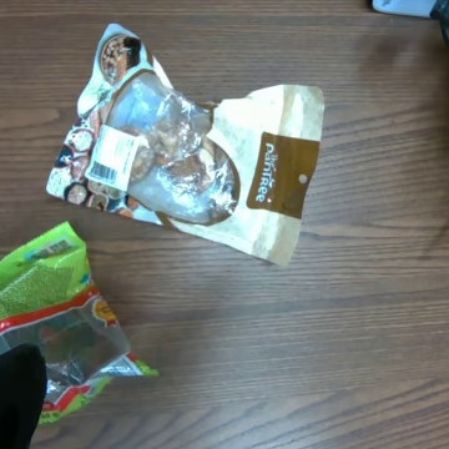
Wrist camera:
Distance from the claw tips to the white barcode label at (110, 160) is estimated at 28.8 centimetres.
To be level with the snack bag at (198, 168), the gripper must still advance 27.1 centimetres.
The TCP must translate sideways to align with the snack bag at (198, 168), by 4.7 centimetres to the left.
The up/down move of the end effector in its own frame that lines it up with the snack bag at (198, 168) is 4.0 centimetres down.
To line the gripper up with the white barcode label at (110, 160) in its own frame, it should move 12.0 centimetres to the left and 2.8 centimetres down.
